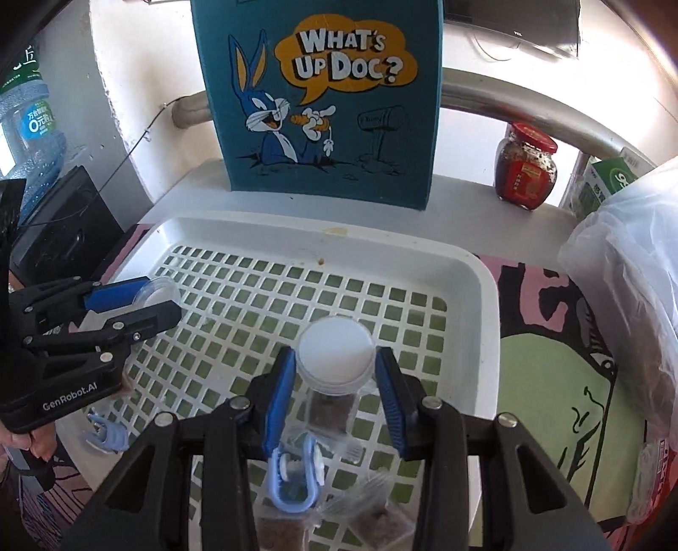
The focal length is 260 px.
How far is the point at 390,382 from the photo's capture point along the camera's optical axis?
9.2 cm

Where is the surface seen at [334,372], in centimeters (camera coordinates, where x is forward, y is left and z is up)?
(11.2, 0.0, -3.9)

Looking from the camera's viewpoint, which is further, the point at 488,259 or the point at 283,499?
the point at 488,259

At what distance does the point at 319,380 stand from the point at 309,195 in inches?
9.34

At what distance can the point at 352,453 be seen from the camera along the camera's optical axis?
0.12 metres

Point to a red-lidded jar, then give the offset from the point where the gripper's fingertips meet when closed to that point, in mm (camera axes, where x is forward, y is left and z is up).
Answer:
[526,170], offset (89, -219, 170)

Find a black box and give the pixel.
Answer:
[55,221]

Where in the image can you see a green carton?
[606, 182]

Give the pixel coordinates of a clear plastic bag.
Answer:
[627,276]

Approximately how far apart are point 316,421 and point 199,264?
0.574ft

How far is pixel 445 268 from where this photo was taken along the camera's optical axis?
168 mm

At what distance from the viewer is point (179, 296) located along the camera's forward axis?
0.19 m

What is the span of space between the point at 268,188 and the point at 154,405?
0.27 meters

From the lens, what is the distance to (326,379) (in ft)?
0.36

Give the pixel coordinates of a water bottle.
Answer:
(26, 115)

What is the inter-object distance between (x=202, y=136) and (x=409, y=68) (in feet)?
1.40

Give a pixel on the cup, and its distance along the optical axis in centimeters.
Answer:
[158,291], 16.9 centimeters

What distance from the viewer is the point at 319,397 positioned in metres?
0.12

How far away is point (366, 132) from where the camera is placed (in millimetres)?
229

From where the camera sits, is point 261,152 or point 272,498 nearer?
point 272,498

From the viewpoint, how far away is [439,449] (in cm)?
5.6

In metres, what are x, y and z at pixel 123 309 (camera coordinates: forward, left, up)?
(0.145, 0.158, -0.017)

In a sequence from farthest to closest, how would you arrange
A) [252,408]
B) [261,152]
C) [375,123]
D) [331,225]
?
[261,152] > [375,123] > [331,225] > [252,408]
